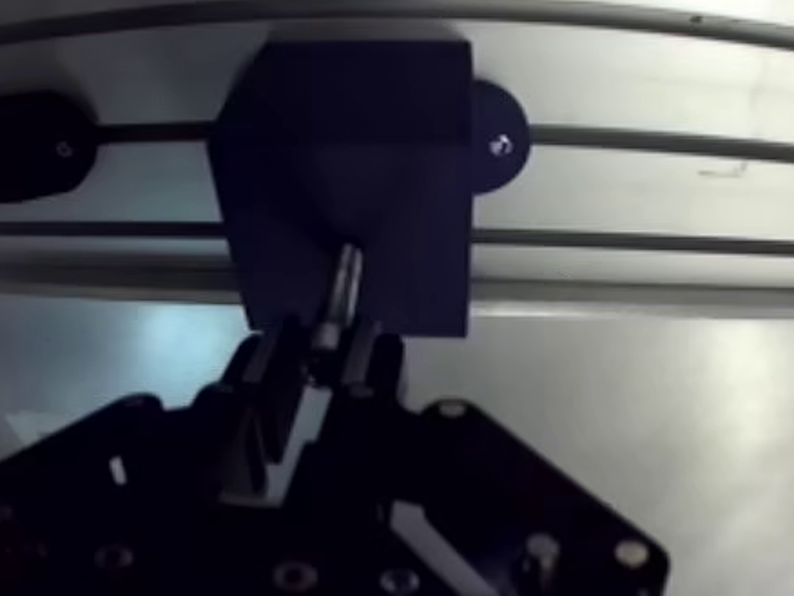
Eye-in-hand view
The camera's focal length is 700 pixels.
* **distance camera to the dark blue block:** 18.4 cm
